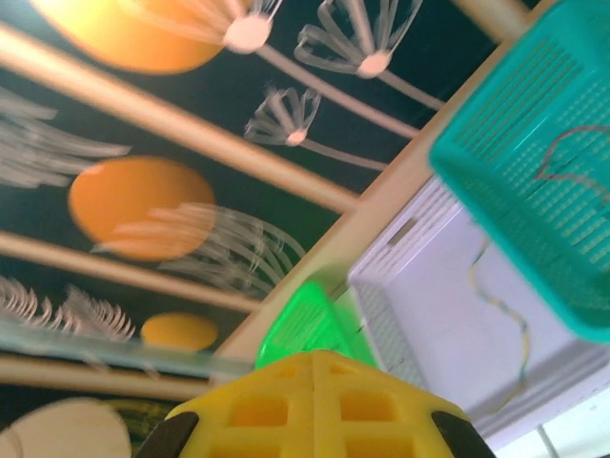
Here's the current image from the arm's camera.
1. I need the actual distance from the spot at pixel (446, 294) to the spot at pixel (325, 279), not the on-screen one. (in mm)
299 millimetres.
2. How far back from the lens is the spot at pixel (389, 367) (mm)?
549 millimetres.
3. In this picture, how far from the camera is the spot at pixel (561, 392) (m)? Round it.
0.42 metres.
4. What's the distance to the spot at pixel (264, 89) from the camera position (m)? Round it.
0.51 metres.
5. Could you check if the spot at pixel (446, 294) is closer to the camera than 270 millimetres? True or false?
False.
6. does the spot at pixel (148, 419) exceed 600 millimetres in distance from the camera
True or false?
True.
